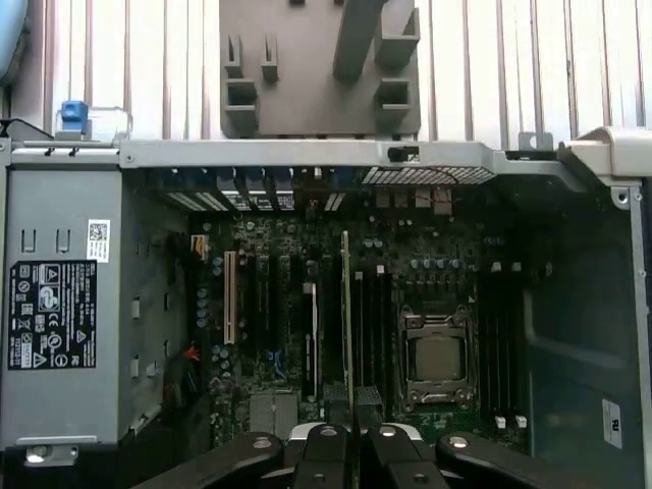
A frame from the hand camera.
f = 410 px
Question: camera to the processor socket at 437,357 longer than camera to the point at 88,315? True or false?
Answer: true

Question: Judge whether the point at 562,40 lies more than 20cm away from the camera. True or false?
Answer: true

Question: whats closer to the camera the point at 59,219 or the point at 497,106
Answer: the point at 59,219

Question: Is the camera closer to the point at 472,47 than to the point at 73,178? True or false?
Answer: false

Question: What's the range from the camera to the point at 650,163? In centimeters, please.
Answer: 26.0cm

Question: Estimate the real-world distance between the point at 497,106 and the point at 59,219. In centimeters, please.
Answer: 42.3cm

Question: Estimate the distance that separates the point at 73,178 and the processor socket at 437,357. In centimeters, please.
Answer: 33.3cm

